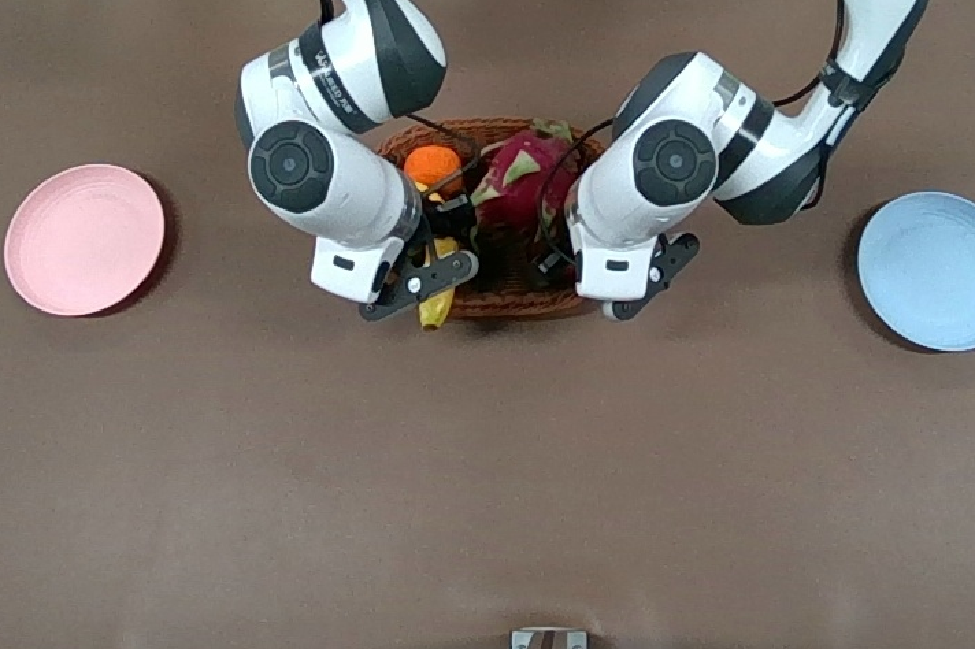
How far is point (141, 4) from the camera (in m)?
1.264
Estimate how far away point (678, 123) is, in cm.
71.6
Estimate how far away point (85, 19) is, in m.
1.251
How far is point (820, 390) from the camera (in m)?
1.057
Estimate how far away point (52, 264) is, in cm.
112.1
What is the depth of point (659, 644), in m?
0.962
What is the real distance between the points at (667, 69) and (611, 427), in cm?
46.0
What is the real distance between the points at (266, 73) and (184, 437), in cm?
52.2
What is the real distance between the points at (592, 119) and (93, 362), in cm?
68.4
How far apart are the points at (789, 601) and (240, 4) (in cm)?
102.8
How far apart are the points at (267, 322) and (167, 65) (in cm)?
39.9
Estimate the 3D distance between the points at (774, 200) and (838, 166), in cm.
42.2
